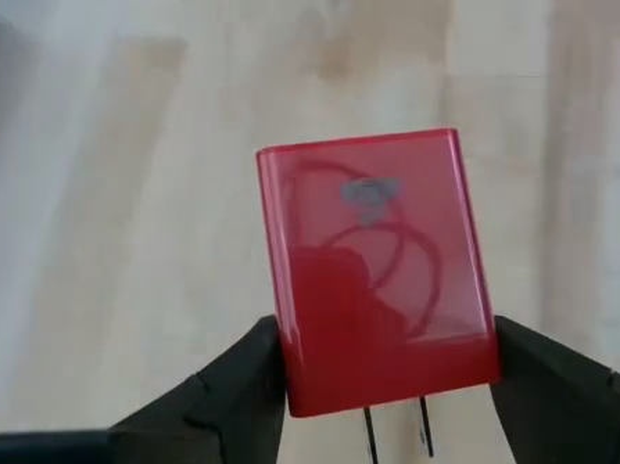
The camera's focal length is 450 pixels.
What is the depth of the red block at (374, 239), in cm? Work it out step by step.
True span ≈ 5.7 cm
Edges: (360, 137), (396, 400)
Span in the image = √((396 − 360)² + (400 − 137)²) = 265 px
Distance from the camera = focal length × true span / span in the image = 450 × 5.7 / 265 = 9.7 cm
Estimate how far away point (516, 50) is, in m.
0.22
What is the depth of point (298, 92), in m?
0.23
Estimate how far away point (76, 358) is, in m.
0.21
